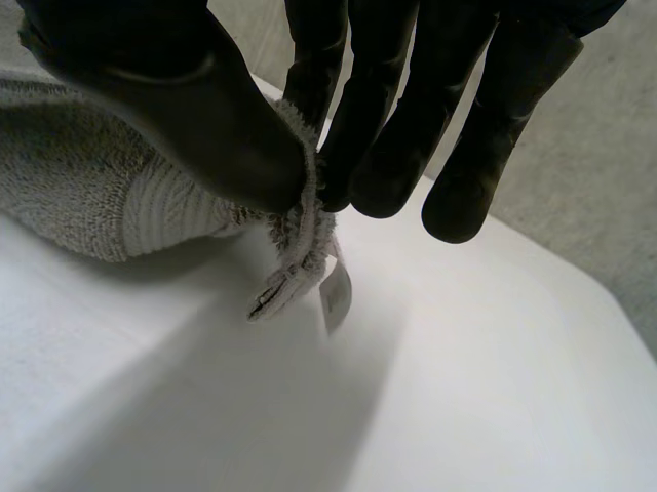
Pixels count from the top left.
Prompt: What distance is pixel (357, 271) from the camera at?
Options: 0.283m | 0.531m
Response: 0.283m

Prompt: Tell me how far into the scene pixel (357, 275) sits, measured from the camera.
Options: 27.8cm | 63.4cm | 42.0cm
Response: 27.8cm

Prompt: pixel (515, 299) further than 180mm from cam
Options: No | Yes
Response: Yes

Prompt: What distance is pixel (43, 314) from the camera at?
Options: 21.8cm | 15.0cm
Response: 15.0cm

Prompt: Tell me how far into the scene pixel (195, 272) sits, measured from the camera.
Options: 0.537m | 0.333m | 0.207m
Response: 0.207m

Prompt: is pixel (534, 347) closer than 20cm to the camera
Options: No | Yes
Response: No

